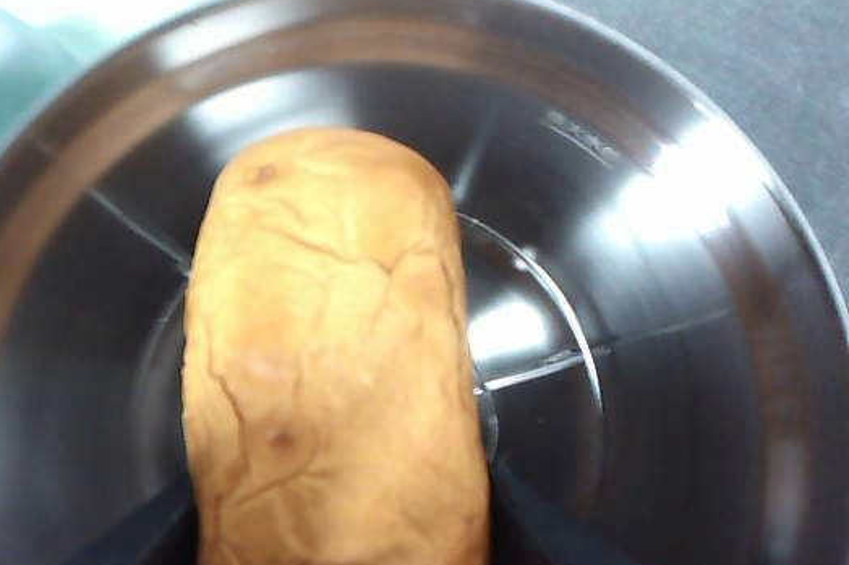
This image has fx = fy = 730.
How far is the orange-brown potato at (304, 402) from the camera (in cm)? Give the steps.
True size: about 4.3 cm
Edge pixels: (183, 415), (472, 386)
Size in the image = sqrt((472 - 183)^2 + (415 - 386)^2) = 290 px
Distance = focal length * true size / size in the image = 730 * 4.3 / 290 = 10.8 cm
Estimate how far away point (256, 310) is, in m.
0.104
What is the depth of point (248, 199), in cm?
11.4
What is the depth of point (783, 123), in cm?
26.3
